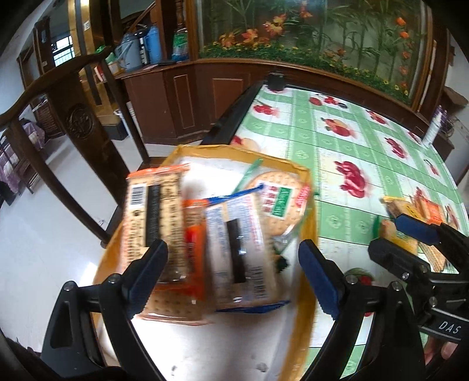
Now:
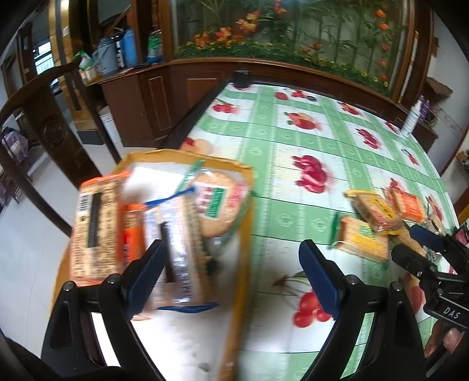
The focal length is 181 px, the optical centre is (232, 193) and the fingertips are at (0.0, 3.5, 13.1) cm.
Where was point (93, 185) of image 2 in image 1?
[147, 176]
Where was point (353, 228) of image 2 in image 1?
[390, 231]
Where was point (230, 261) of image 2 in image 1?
[292, 260]
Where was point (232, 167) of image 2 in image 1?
[291, 168]
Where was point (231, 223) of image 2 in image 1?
[297, 222]
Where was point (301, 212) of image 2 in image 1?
[347, 214]
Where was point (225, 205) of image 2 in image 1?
[291, 204]
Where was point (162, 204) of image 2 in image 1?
[231, 201]
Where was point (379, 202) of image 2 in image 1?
[410, 209]
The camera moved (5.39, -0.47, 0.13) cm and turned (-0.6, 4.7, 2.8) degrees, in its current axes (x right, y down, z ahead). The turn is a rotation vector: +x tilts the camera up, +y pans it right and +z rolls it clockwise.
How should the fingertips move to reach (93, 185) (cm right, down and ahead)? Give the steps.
Match in image 1: (147, 176)
Lens distortion: too large to triangulate
Depth ~ 15.2 cm
Right of the camera ~ -14.9 cm
Down from the camera ~ -0.9 cm
Offset = (right, down, depth) - fingertips = (-14.9, -0.9, 15.2) - (0.0, 3.5, 13.1) = (-14.9, -4.4, 2.1) cm
Would the fingertips close on that exact spot? no
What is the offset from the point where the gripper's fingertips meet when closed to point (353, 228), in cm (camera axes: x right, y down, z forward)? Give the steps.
Match in image 1: (390, 231)
Lens distortion: too large to triangulate
Depth ~ 19.3 cm
Right of the camera ~ 15.6 cm
Down from the camera ~ 4.5 cm
Offset = (right, down, depth) - fingertips = (15.6, 4.5, 19.3) - (0.0, 3.5, 13.1) = (15.6, 1.0, 6.2) cm
Would the fingertips close on that exact spot? no
